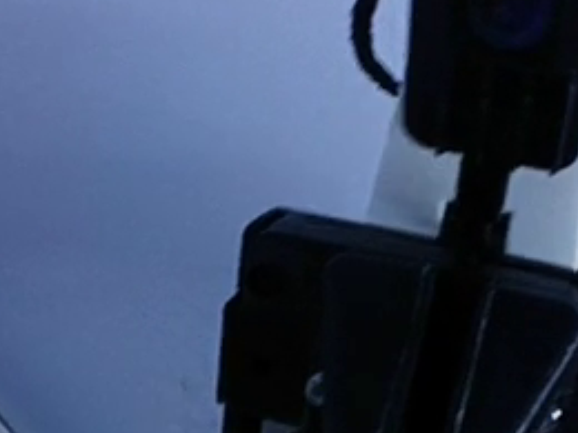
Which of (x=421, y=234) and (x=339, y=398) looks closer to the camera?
(x=339, y=398)

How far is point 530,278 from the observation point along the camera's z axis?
0.155m

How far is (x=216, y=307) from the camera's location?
0.597m

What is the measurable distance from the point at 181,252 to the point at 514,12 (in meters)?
0.485

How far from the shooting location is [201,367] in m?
0.604

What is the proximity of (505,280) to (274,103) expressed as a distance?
44.3cm

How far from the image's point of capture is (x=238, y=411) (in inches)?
7.19

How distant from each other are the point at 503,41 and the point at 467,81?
0.010 metres

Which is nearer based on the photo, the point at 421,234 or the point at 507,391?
the point at 507,391

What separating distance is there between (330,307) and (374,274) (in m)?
0.013

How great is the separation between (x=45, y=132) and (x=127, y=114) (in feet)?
0.235

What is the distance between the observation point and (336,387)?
0.125 metres

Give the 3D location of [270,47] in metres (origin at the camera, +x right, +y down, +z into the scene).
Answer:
(-0.014, -0.126, 0.576)

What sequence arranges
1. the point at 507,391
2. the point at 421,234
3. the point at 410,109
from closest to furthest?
the point at 507,391
the point at 410,109
the point at 421,234

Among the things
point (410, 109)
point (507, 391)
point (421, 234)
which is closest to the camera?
point (507, 391)

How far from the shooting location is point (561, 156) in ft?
0.461

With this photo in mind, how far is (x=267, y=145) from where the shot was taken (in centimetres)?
58.1

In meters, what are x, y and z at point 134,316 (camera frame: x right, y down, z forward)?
(-0.122, 0.077, 0.608)

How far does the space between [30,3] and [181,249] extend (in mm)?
239

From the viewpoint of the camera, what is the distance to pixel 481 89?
13.9cm

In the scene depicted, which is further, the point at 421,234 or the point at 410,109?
the point at 421,234

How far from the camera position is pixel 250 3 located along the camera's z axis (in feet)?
1.891

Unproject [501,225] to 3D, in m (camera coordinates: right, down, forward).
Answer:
(0.047, 0.001, 0.169)
